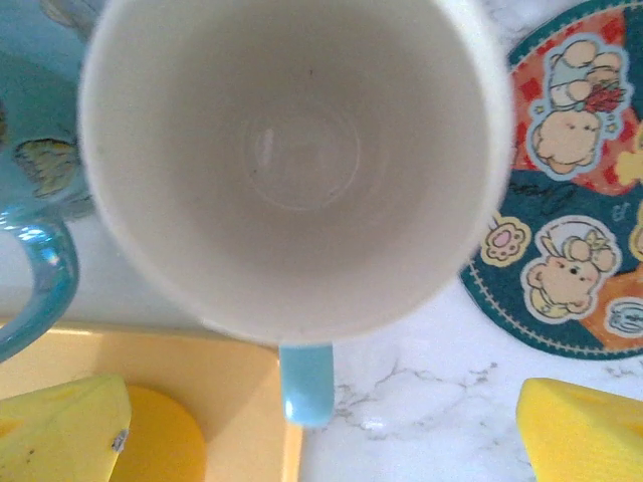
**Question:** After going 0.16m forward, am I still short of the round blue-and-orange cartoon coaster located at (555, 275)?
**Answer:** No

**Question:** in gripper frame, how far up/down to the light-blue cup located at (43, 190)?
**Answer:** Up: 3.4cm

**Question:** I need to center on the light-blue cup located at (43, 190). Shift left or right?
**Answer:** Left

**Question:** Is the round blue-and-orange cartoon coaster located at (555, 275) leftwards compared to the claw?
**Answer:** No

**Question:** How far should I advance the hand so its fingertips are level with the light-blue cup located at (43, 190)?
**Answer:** 5.4cm

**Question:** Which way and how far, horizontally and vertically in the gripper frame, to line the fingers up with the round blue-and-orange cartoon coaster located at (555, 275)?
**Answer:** Right: 11.8cm / down: 2.7cm

